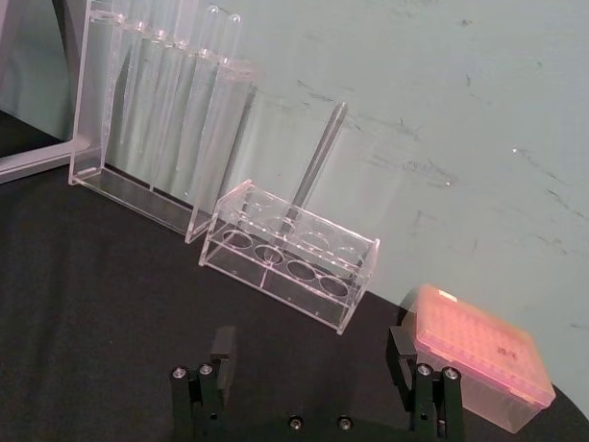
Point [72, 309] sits 27.5 cm from the camera.
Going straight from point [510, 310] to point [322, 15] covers 35.4 cm.
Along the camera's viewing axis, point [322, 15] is 34.7 cm out.
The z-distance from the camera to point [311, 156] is 40.1 cm.
